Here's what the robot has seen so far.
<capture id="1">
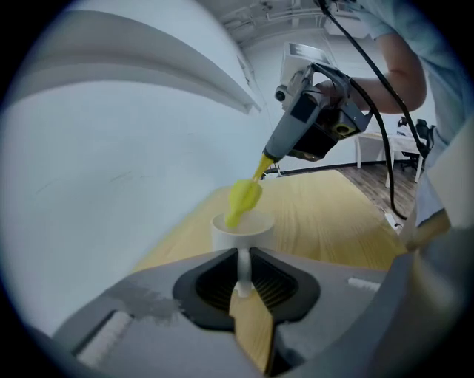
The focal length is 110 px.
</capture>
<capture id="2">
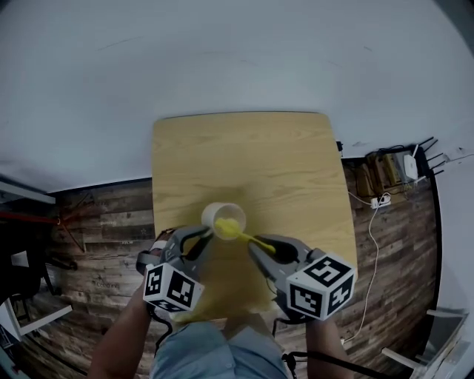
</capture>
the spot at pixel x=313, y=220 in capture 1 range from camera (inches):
8.3
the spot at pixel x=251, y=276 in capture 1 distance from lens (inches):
3.0
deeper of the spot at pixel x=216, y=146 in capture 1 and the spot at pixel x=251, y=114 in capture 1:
spot at pixel x=251, y=114 in capture 1
